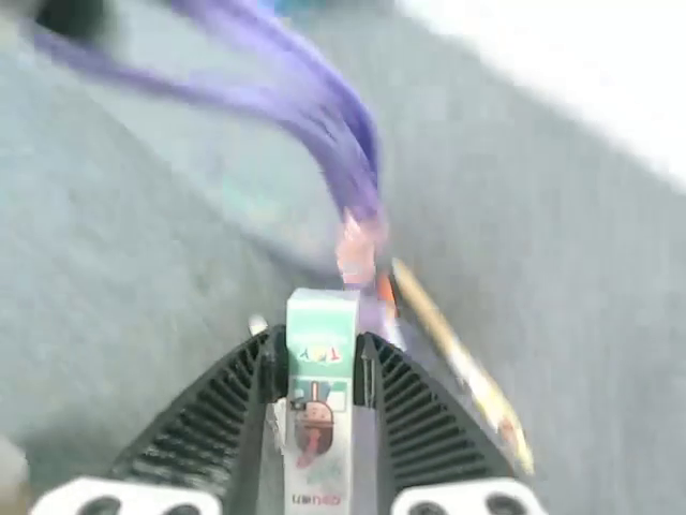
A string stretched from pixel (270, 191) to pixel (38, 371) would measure 19 cm.
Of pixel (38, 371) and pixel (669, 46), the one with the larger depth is pixel (669, 46).
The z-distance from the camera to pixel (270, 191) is 38 cm.
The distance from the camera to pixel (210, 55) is 47 cm.
